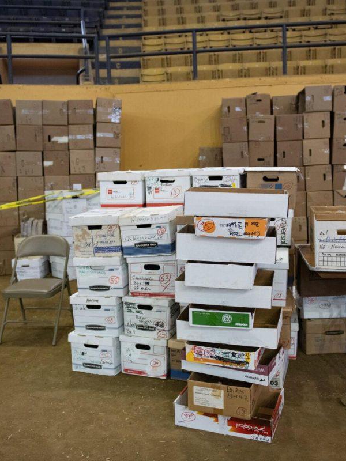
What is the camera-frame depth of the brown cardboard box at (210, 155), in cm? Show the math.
Edges: (198, 157), (222, 157)
Physical size parallel to the image plane ≈ 30.9 cm
Apparent size = 222 − 198 = 24 px
Focal length ≈ 470 px
Distance = focal length × physical size ÷ apparent size = 470 × 30.9 ÷ 24 = 605.1 cm
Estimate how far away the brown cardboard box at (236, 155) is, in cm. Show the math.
Edges: (221, 154), (248, 154)
Physical size parallel to the image plane ≈ 31.6 cm
Apparent size = 248 − 221 = 27 px
Distance = focal length × physical size ÷ apparent size = 470 × 31.6 ÷ 27 = 550.1 cm
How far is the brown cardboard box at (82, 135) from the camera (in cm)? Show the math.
Edges: (68, 137), (94, 137)
Physical size parallel to the image plane ≈ 31.0 cm
Apparent size = 94 − 68 = 26 px
Distance = focal length × physical size ÷ apparent size = 470 × 31.0 ÷ 26 = 560.4 cm
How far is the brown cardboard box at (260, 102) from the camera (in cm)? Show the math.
Edges: (245, 104), (271, 104)
Physical size parallel to the image plane ≈ 31.3 cm
Apparent size = 271 − 245 = 26 px
Distance = focal length × physical size ÷ apparent size = 470 × 31.3 ÷ 26 = 565.8 cm
